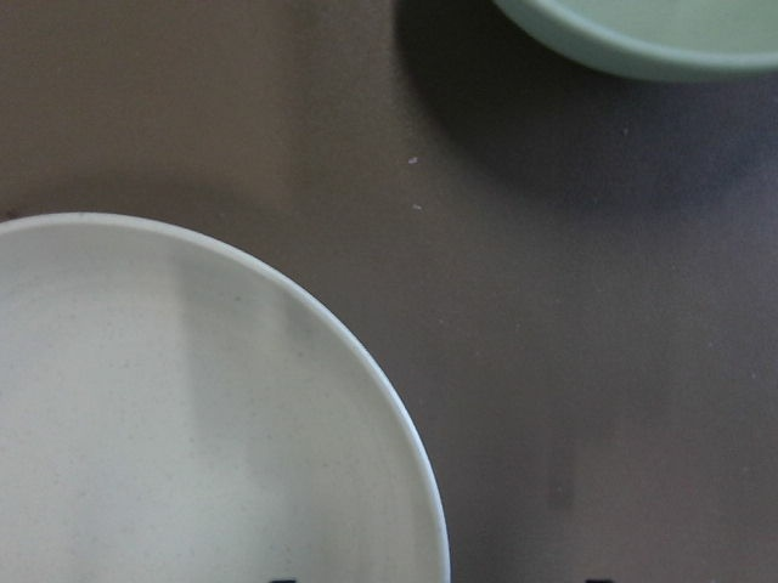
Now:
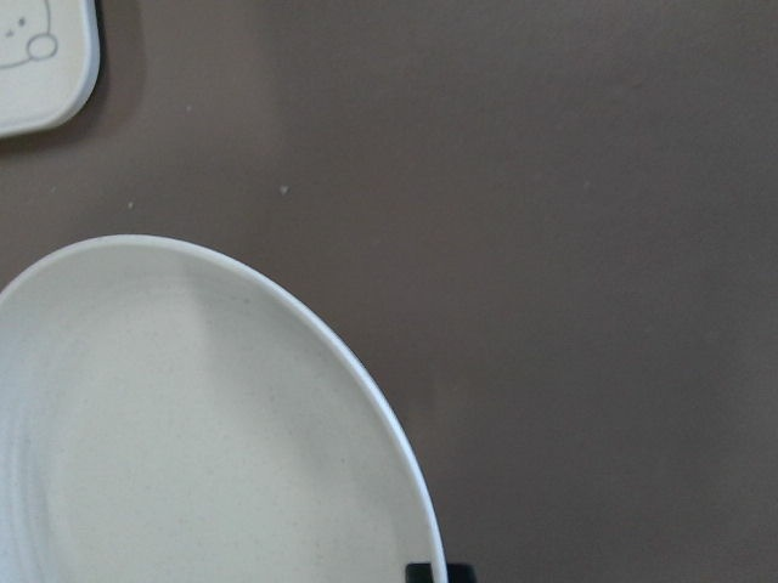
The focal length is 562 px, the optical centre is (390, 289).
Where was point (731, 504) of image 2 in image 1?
out of view
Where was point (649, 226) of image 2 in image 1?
out of view
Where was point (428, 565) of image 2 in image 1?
out of view
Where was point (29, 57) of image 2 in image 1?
out of view
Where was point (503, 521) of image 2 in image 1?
out of view
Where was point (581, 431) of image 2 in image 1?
out of view
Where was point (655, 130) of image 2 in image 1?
out of view
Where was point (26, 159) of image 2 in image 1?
out of view
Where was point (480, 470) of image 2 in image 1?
out of view
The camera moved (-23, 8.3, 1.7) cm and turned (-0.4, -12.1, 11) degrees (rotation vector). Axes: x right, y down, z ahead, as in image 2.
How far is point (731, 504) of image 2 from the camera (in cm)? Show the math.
Match in image 1: out of view, so can't triangulate
Depth ≈ 20.6 cm
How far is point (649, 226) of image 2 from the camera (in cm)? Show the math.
Match in image 1: out of view, so can't triangulate
Depth ≈ 20.6 cm
